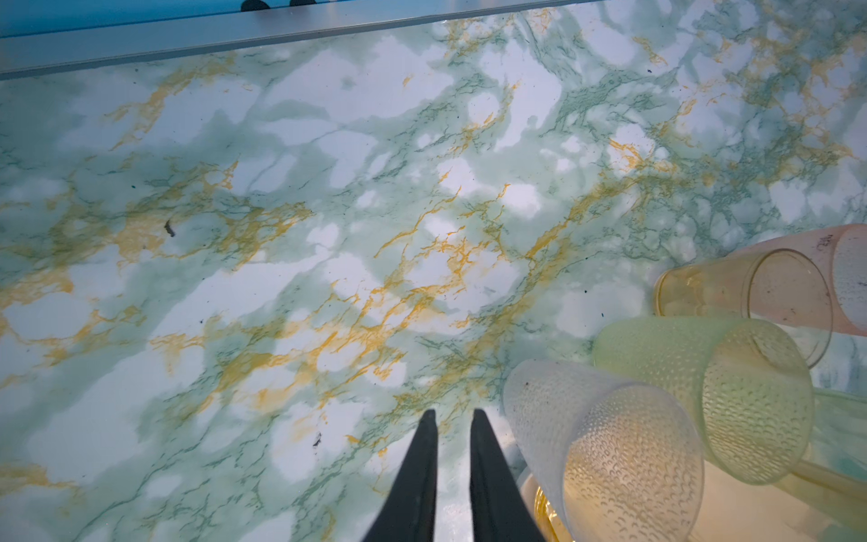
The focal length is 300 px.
1. what depth is the dimpled pale green tumbler near column 702, row 375 at
Report lengths in centimetres. Number only.
15.4
2. The dimpled pale green tumbler near column 702, row 375, left of the hand or right of it?
right
